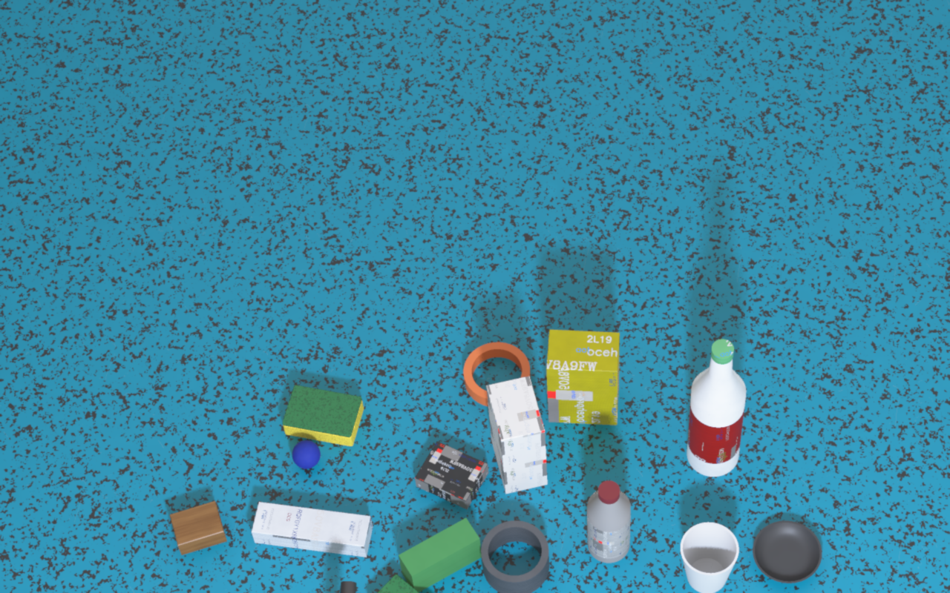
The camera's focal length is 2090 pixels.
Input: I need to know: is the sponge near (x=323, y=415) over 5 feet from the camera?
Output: yes
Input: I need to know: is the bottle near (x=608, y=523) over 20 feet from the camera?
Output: no
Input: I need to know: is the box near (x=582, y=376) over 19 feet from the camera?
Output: no
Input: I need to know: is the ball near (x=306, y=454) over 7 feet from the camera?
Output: yes
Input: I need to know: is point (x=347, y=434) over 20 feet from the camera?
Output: no
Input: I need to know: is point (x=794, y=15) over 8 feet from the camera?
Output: yes
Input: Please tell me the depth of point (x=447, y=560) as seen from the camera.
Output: 9.6 feet
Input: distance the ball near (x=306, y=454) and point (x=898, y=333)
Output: 3.0 feet
